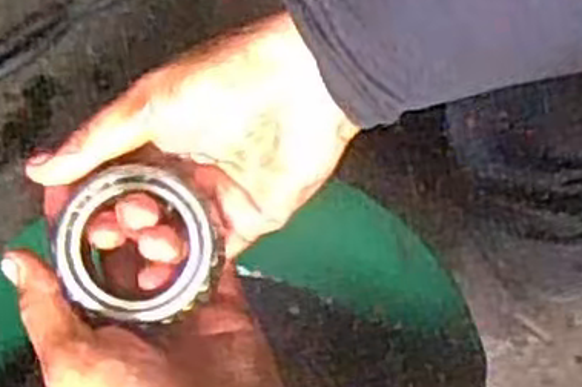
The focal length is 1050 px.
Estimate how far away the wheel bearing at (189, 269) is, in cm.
48.2
